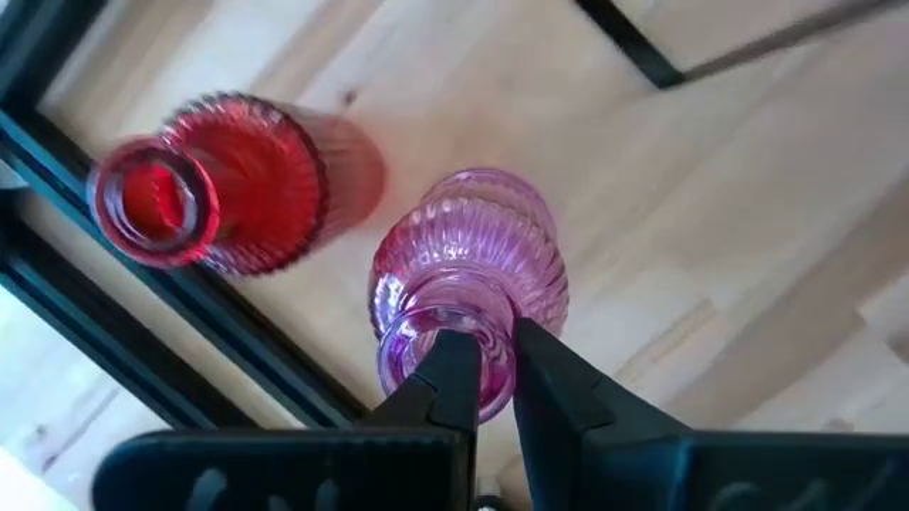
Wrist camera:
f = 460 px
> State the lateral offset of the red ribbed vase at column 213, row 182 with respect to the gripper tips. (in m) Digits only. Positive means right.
-0.067
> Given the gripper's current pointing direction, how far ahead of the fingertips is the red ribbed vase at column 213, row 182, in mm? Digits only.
11
